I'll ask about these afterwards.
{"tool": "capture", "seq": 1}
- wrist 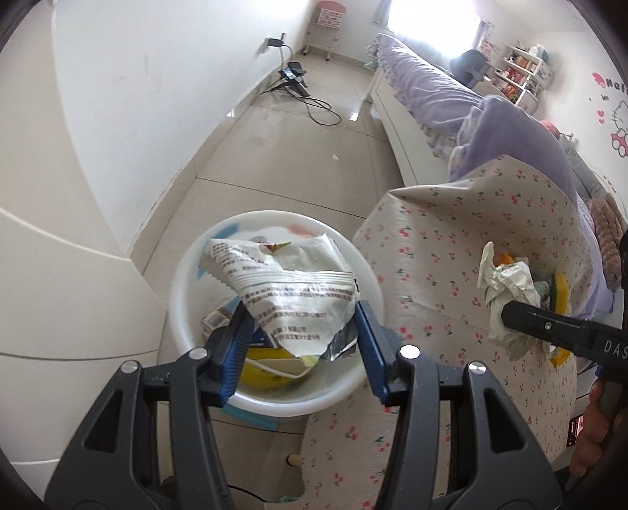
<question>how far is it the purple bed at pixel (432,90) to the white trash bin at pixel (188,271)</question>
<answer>776mm.</answer>
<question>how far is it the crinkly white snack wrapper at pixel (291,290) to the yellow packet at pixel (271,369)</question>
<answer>177mm.</answer>
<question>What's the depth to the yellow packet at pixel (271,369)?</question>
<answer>231mm.</answer>
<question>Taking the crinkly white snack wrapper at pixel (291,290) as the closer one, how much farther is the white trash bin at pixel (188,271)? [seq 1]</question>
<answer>90mm.</answer>
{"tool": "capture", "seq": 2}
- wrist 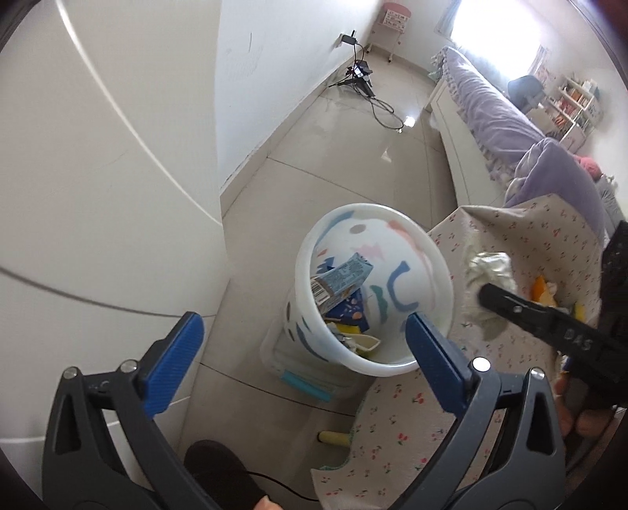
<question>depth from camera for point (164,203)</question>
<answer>152mm.</answer>
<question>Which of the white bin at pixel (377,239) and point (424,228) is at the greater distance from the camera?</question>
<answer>Point (424,228).</answer>
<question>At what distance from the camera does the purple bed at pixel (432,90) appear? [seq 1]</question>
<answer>540mm.</answer>
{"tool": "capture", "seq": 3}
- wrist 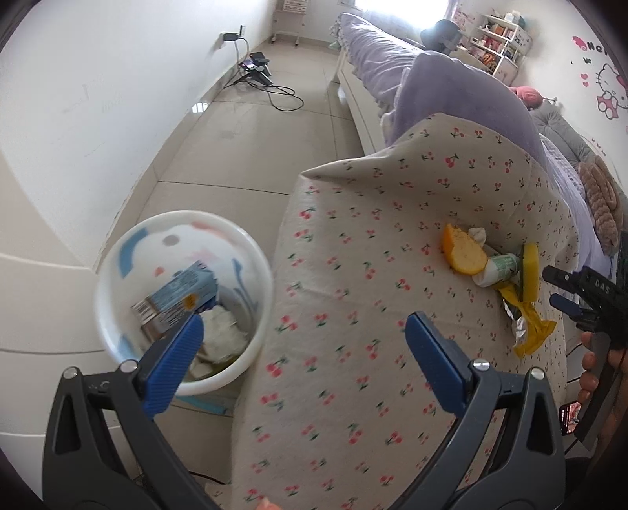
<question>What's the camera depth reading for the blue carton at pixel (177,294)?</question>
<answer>260mm.</answer>
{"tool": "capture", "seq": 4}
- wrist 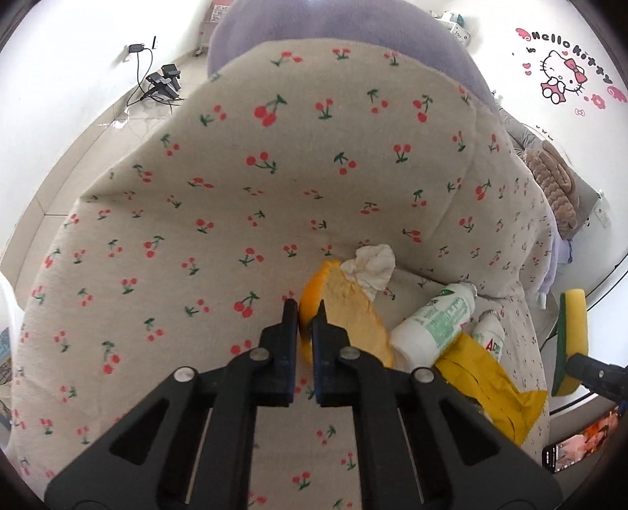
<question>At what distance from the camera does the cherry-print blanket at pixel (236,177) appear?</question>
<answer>135mm.</answer>
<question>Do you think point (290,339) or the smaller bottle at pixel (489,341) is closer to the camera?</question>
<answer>Point (290,339).</answer>
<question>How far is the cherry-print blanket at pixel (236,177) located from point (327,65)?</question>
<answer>84mm.</answer>
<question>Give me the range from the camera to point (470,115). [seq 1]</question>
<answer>286mm.</answer>
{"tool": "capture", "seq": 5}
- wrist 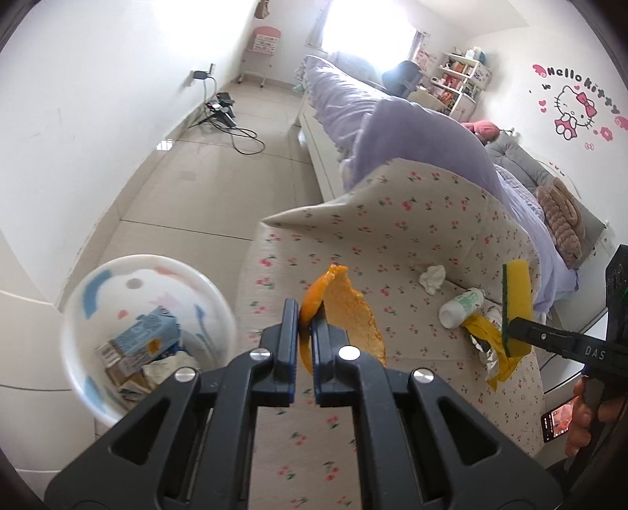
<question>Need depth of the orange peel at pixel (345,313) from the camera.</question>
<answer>133mm.</answer>
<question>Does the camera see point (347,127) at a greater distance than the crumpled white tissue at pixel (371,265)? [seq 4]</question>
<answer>No.</answer>
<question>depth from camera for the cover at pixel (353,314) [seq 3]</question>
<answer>209mm.</answer>
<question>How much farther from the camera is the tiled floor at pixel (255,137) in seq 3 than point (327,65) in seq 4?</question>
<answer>730mm.</answer>
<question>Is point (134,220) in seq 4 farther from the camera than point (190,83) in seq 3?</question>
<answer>No.</answer>
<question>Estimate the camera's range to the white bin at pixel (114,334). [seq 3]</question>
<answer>171mm.</answer>
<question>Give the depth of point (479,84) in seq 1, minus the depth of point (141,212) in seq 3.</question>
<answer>790mm.</answer>
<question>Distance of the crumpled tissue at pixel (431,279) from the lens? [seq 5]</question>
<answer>316mm.</answer>
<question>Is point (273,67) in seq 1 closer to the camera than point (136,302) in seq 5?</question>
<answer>No.</answer>
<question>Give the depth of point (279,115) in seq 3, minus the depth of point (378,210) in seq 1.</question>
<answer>646mm.</answer>
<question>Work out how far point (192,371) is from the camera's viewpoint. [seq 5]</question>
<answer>66mm.</answer>
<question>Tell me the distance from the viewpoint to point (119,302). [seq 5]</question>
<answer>225mm.</answer>
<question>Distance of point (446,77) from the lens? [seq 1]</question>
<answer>575mm.</answer>
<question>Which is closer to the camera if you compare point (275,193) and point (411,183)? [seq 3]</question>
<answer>Point (411,183).</answer>
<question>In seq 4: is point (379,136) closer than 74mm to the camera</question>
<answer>No.</answer>
